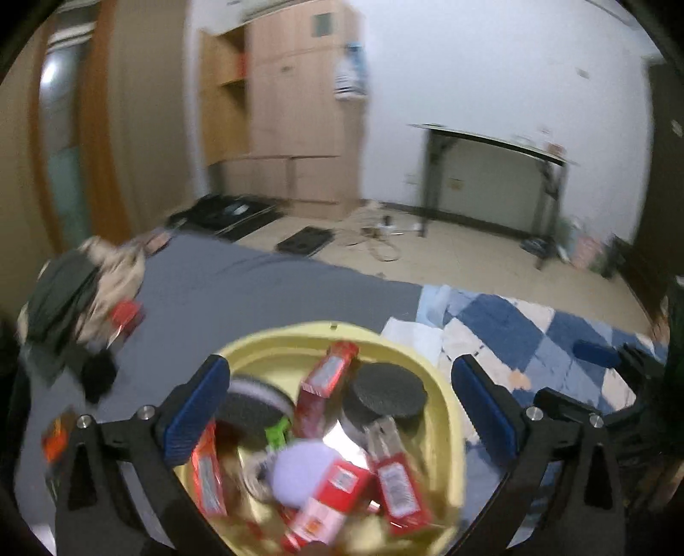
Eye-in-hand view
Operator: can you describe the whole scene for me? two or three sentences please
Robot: a gripper with blue pads is held over a round container full of small items, including several red packages and some rounded objects. it sits on a grey surface with a pile of cloth to the left and a checked fabric to the right. behind it is a room with a wooden cabinet, a narrow table and a pale wall.
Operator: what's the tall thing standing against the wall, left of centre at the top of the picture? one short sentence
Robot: it's a light wooden cabinet with doors and open shelves on its side.
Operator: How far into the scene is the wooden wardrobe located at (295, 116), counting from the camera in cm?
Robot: I'd say 143.2 centimeters.
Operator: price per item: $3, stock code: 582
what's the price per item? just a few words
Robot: $3 per item
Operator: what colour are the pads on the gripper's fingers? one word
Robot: blue
